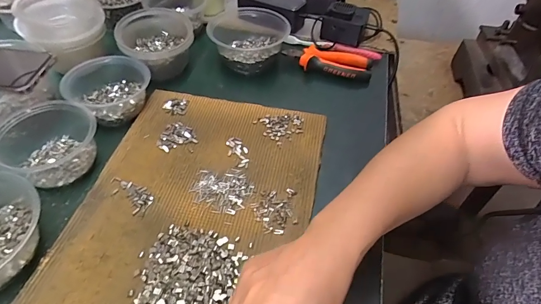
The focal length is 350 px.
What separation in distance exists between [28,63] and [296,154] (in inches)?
14.86

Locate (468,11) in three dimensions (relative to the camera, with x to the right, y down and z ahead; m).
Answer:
(0.419, -0.297, 0.741)

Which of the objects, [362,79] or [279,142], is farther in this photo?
[362,79]

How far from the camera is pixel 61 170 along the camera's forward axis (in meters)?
0.429

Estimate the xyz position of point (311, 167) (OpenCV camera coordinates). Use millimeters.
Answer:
(52, 21, 452)

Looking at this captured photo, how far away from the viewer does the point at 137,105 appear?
492mm

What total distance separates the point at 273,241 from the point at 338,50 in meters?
0.381

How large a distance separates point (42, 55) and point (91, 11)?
5.48 inches

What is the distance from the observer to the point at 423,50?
680mm

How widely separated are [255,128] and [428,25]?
517mm

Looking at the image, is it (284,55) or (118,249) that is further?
(284,55)

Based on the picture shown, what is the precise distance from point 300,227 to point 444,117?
19.0 centimetres

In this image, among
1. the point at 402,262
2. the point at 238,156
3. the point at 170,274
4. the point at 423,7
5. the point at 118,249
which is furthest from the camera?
the point at 423,7

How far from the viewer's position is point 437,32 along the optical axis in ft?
2.562

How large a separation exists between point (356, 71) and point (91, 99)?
412mm

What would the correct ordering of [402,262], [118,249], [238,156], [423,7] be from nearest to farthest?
[118,249]
[238,156]
[402,262]
[423,7]

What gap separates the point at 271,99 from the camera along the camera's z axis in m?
0.629

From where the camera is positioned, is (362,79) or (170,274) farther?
(362,79)

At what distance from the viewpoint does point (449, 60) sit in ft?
2.112

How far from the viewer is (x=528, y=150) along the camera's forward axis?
0.927 ft

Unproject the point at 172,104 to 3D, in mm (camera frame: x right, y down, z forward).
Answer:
(-146, -70, 520)

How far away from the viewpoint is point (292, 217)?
400 millimetres

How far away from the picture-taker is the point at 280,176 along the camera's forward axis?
437 millimetres
